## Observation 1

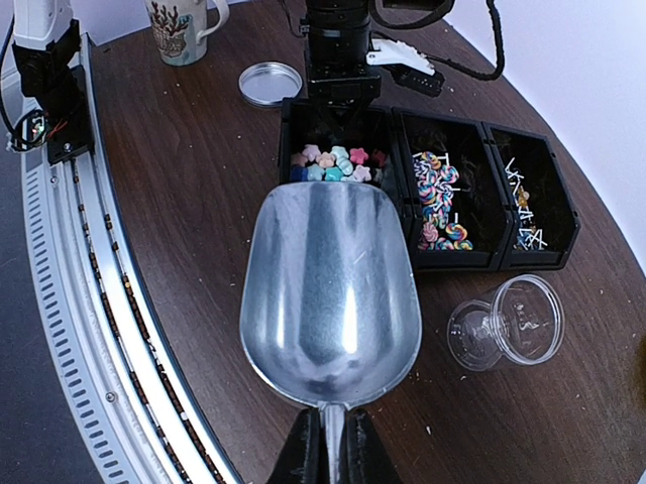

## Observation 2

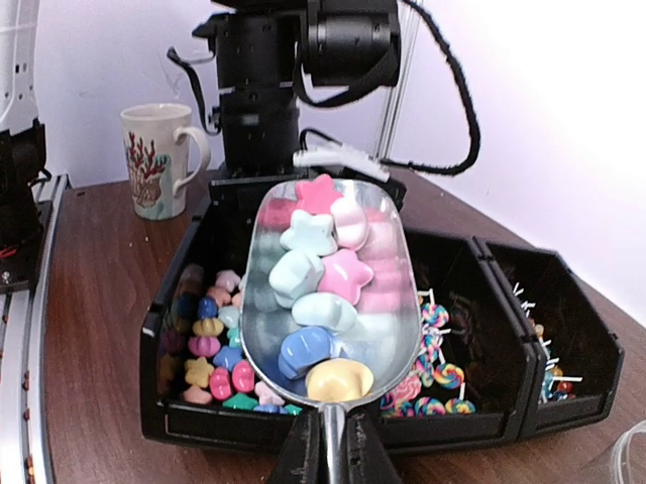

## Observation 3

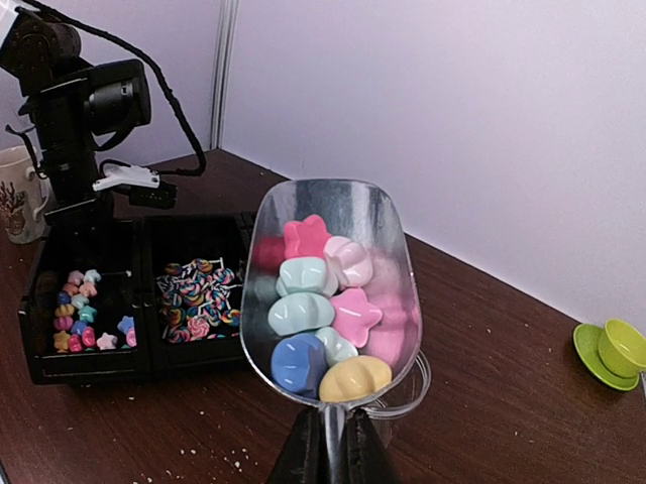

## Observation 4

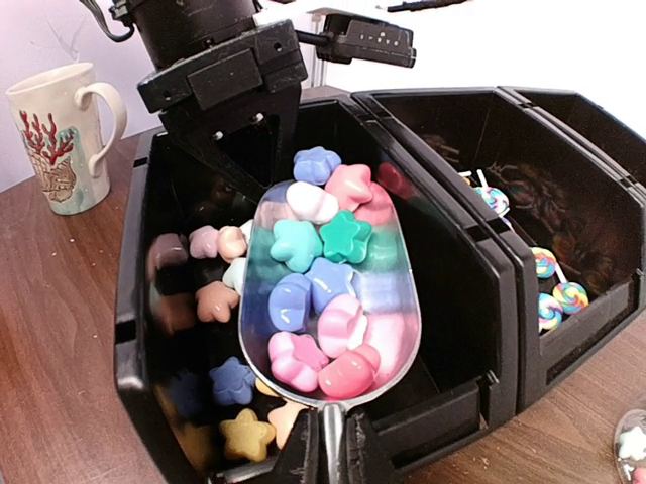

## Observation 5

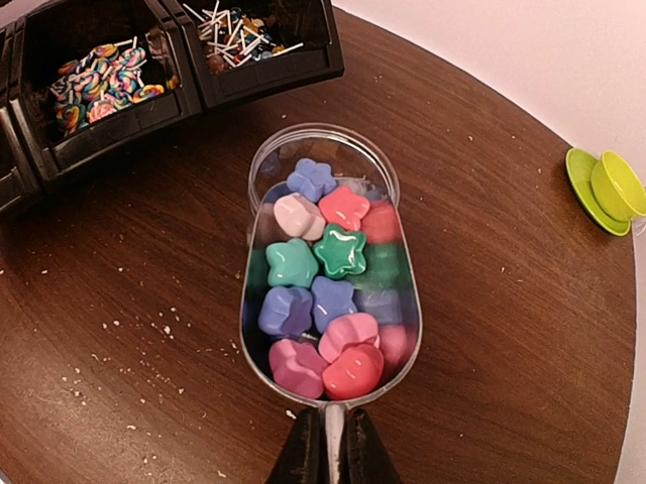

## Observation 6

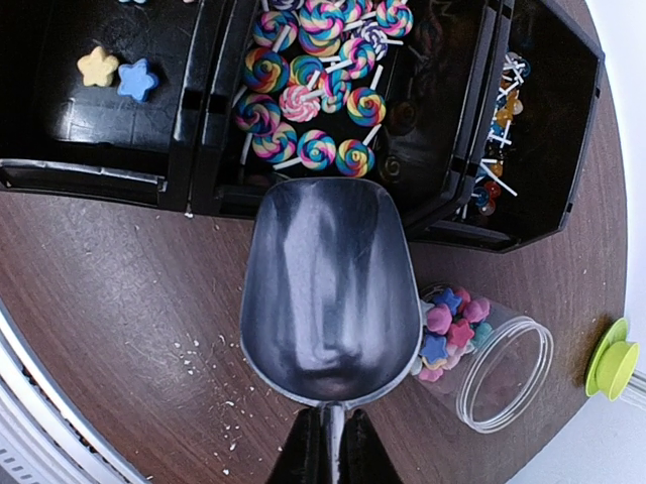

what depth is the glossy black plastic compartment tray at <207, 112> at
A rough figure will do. About 115 mm
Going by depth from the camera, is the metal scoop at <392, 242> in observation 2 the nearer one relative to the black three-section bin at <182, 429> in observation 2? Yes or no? Yes
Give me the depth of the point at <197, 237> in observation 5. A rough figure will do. About 254 mm
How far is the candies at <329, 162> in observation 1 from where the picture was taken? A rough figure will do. About 380 mm
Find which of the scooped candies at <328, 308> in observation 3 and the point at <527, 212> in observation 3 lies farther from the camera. The point at <527, 212> in observation 3
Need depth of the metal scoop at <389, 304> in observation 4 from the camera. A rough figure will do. About 119 mm
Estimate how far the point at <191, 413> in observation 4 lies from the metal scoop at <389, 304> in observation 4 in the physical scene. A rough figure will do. About 78 mm
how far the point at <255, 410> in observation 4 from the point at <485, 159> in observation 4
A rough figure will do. About 232 mm
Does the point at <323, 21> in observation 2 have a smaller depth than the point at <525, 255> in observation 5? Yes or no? Yes
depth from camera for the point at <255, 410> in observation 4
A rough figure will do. About 136 mm
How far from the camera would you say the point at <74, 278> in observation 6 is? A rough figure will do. About 177 mm
